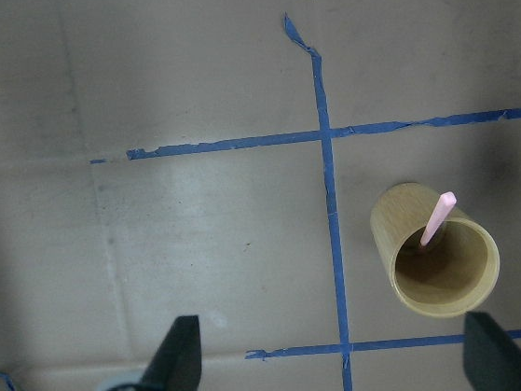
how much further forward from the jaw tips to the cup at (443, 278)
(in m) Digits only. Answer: 0.218
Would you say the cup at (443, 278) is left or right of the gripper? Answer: right
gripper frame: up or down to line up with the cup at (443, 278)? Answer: down
